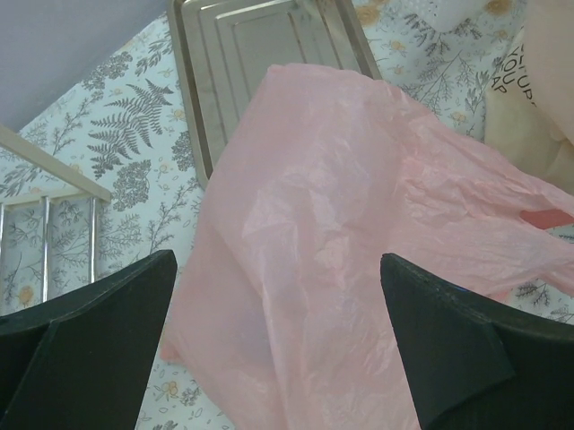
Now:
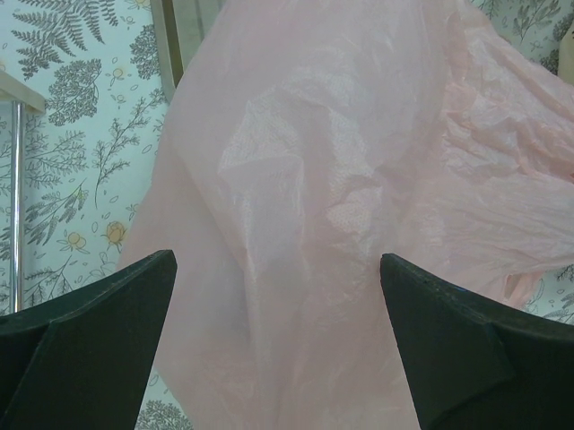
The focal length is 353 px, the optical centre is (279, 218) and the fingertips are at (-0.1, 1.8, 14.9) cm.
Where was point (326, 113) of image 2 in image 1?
[307, 193]
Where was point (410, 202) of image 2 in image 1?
[380, 246]
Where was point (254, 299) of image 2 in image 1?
[268, 320]
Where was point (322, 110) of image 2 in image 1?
[305, 191]
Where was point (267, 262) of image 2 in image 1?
[277, 291]
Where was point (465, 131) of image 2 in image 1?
[420, 191]
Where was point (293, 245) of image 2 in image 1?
[294, 279]
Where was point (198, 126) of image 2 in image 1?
[226, 210]
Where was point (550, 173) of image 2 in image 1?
[495, 214]
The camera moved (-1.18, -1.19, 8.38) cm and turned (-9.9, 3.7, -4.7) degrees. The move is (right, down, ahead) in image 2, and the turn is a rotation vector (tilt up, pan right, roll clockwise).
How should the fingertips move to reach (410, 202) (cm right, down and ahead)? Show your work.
In image 1: (380, 246)
Lens distortion: small
Corrected for the turn = (380, 246) rotated by (9.9, -3.7, 4.7) degrees = (356, 192)
Parallax in x = 356 - 410 = -54 px
Pixels from centre = 356 - 279 = 77 px
Depth = (focal length * move right - pixels from centre * move ahead) / parallax = (353 * (-1.18) - 77 * 8.38) / (-54) = (-416.54 - 645.26) / (-54) = -1061.8 / (-54) = 19.7 cm
Right of the camera = (x - centre x) * depth / focal length = (410 - 279) * 19.7 / 353 = 7.3 cm
Down from the camera = (y - centre y) * depth / focal length = (202 - 218) * 19.7 / 353 = -0.9 cm
From the fingertips = (right, down, depth) - fingertips = (7.3, -0.9, 19.7) - (-0.1, 1.8, 14.9) = (7.4, -2.7, 4.8) cm
Between the fingers? no
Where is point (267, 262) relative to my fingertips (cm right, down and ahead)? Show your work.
In image 1: (277, 291)
Lens distortion: small
Corrected for the turn = (277, 291) rotated by (9.9, -3.7, 4.7) degrees = (251, 228)
Parallax in y = 228 - 262 = -34 px
Pixels from centre = 228 - 218 = 10 px
Depth = (focal length * move down - pixels from centre * move ahead) / parallax = (353 * (-1.19) - 10 * 8.38) / (-34) = (-420.07 - 83.8) / (-34) = -503.87 / (-34) = 14.8 cm
Right of the camera = (x - centre x) * depth / focal length = (267 - 279) * 14.8 / 353 = -0.5 cm
Down from the camera = (y - centre y) * depth / focal length = (262 - 218) * 14.8 / 353 = 1.8 cm
From the fingertips = (right, down, depth) - fingertips = (-0.5, 1.8, 14.8) - (-0.1, 1.8, 14.9) = (-0.4, 0.0, -0.1) cm
Between the fingers? yes
